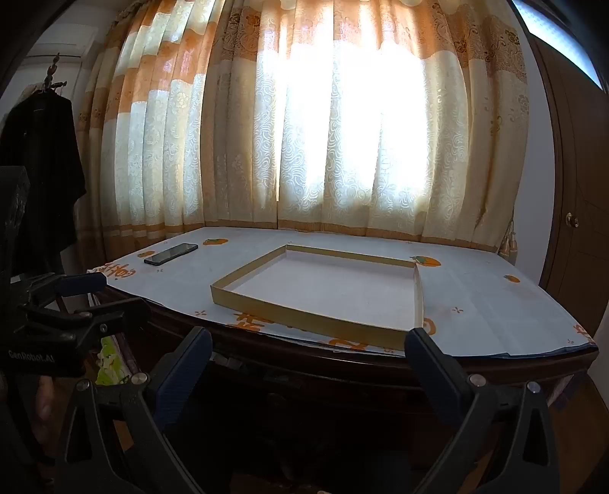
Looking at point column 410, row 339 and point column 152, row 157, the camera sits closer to point column 410, row 339.
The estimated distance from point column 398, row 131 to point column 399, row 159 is 9.4cm.
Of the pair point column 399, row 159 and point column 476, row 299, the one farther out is point column 399, row 159.
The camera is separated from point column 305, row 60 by 58.0cm.
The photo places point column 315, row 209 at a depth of 77.7cm.
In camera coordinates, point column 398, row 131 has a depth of 60.6cm.
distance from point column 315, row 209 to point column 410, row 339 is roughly 70.9cm
